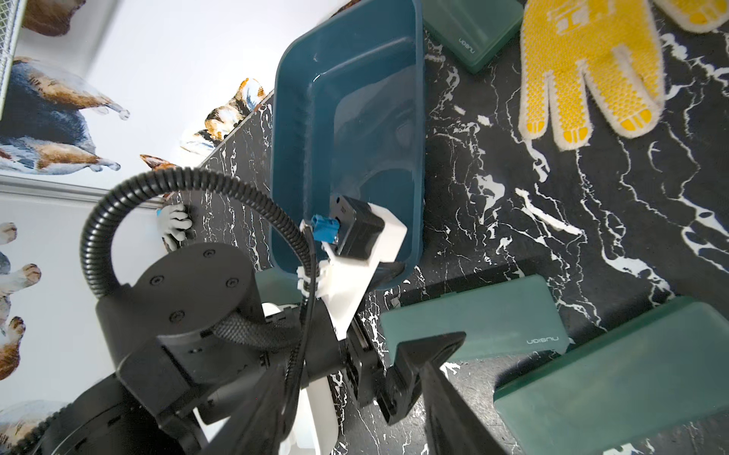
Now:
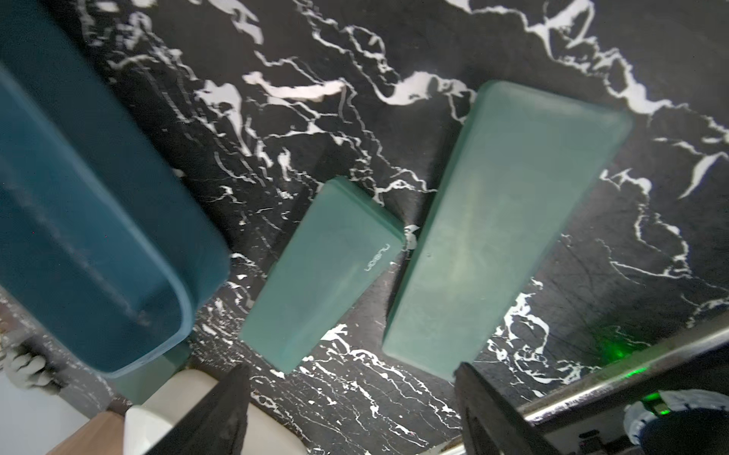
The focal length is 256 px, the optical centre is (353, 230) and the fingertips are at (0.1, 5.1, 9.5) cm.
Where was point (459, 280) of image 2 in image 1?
[588, 399]
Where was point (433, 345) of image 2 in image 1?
[541, 428]
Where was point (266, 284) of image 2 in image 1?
[431, 300]
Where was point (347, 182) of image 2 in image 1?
[545, 283]
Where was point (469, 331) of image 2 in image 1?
[576, 441]
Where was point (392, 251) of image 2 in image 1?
[557, 344]
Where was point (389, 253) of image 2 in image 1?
[555, 344]
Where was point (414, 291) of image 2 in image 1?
[551, 380]
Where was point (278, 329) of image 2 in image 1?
[417, 333]
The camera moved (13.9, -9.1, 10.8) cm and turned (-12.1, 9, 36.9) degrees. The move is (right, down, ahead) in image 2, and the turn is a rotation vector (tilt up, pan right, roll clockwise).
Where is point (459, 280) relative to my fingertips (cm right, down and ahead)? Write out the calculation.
In image 1: (588, 399)
Lens distortion: small, but non-square pixels can throw off triangulation
Estimated depth ≈ 17.0 cm
Right of the camera ≈ 7.1 cm
Down from the camera ≈ 3.1 cm
Offset = (right, down, depth) − fingertips = (7.1, 3.1, 17.0) − (0.1, 5.1, 9.5) = (7.0, -2.0, 7.5) cm
Between the fingers? no
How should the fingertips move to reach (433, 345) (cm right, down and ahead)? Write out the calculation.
In image 1: (541, 428)
Lens distortion: small
With the camera's turn undone = (541, 428) rotated by (12.1, -9, -36.9) degrees = (525, 232)
Disparity in y = 232 − 345 = -113 px
Pixels from centre = 232 − 230 = 2 px
Depth = (focal length × move down − pixels from centre × move ahead) ÷ disparity = (256 × (-9.1) − 2 × 10.8) ÷ (-113) = (-2329.6 − 21.6) ÷ (-113) = -2351.2 ÷ (-113) = 20.8 cm
Right of the camera ≈ 6.5 cm
Down from the camera ≈ 8.8 cm
Offset = (right, down, depth) − fingertips = (6.5, 8.8, 20.8) − (0.1, 5.1, 9.5) = (6.4, 3.7, 11.3) cm
Between the fingers? no
